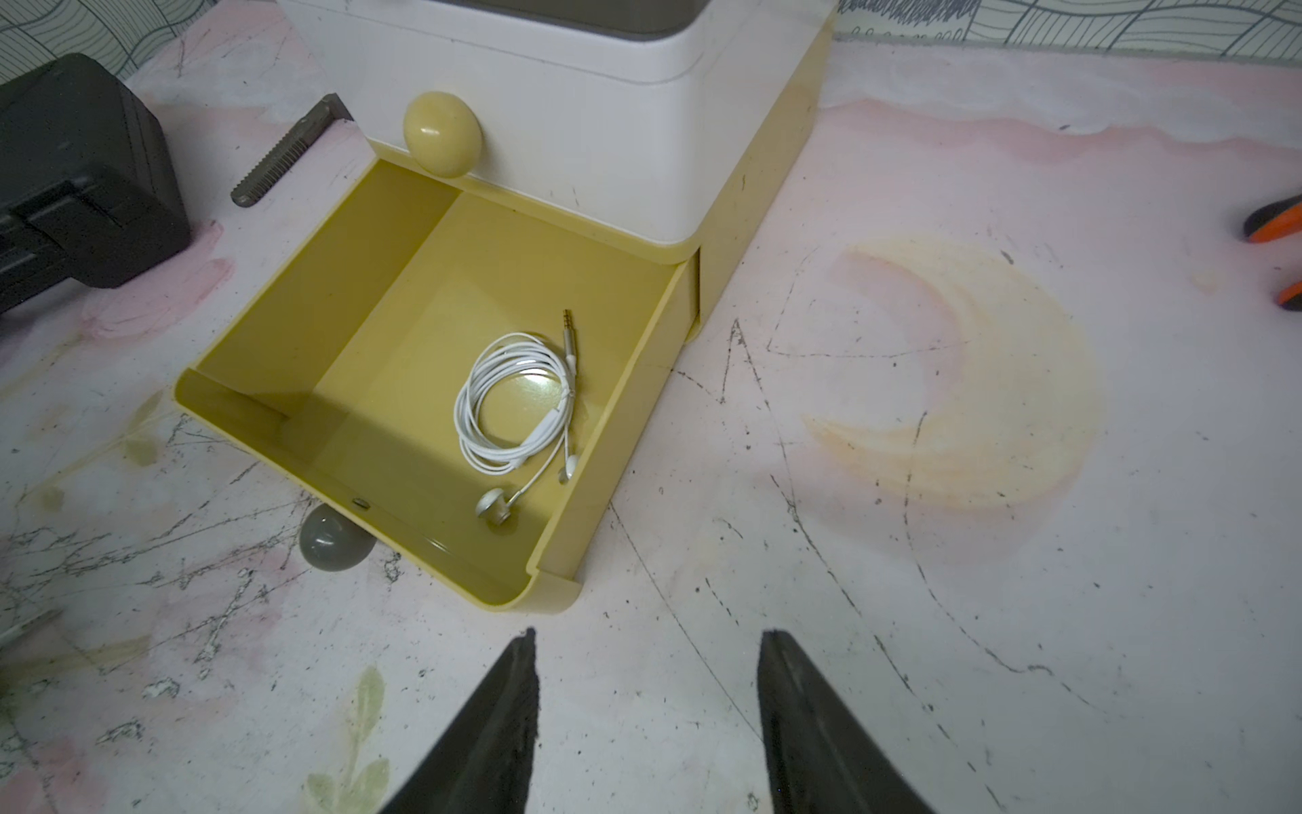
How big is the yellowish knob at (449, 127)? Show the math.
Real size: about 2.9 cm
Edges: (416, 161), (469, 108)
Size in pixels = sqrt((469 - 416)^2 + (161 - 108)^2) = 75 px
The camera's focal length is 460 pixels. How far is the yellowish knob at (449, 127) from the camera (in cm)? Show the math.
Depth = focal length * real size / size in pixels = 460 * 2.9 / 75 = 17.8 cm
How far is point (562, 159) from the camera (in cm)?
17.4
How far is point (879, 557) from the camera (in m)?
0.198
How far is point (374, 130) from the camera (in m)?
0.231
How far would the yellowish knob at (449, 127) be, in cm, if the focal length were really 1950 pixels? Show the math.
Depth = focal length * real size / size in pixels = 1950 * 2.9 / 75 = 75.4 cm
